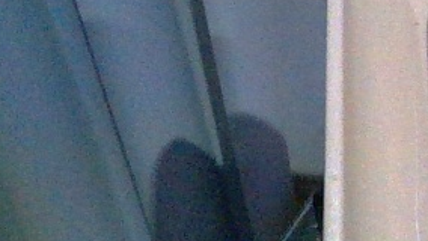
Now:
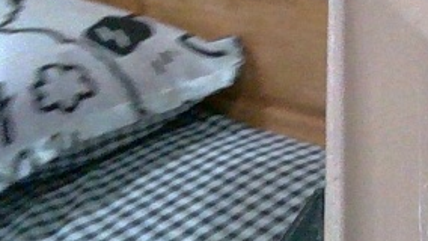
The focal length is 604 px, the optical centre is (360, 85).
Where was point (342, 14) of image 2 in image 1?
moved
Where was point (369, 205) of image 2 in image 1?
moved
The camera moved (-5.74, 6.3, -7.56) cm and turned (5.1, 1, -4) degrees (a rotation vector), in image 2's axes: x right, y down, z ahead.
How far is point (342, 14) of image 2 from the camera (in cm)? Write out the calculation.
Same point in image 1: it moved, so can't triangulate
Depth ≈ 10.3 cm
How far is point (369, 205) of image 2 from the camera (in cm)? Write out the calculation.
Same point in image 1: it moved, so can't triangulate
Depth ≈ 9.0 cm
